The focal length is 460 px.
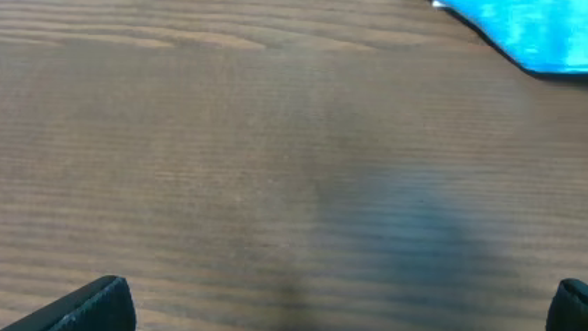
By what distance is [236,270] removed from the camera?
0.718 feet

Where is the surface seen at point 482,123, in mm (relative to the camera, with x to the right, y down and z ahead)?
(112, -25, 259)

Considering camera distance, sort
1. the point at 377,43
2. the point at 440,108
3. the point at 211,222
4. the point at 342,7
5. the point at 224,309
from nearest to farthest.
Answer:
1. the point at 224,309
2. the point at 211,222
3. the point at 440,108
4. the point at 377,43
5. the point at 342,7

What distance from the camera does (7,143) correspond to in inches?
10.59

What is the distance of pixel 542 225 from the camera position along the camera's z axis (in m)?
0.221

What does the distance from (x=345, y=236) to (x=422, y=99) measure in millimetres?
103

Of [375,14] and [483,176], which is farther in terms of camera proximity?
[375,14]

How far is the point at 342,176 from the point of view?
244mm

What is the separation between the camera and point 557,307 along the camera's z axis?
8.9 centimetres

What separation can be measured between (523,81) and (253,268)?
20.2 cm

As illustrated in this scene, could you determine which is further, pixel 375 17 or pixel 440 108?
pixel 375 17

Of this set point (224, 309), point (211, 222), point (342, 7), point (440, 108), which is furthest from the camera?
point (342, 7)

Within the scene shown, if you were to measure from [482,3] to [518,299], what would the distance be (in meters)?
0.193

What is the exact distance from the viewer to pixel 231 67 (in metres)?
0.293

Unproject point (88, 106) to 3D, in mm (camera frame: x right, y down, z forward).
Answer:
(-122, -35, 281)

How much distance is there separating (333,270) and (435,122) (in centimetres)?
10.9

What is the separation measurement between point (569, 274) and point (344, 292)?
10.8cm

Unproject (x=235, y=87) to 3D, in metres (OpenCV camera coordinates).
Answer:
(-0.036, -0.049, 0.284)

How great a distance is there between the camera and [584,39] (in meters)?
0.252

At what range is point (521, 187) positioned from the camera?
0.767 ft

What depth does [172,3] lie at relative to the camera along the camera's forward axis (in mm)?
334

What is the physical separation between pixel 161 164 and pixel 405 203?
0.437ft

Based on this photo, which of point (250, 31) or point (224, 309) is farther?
point (250, 31)
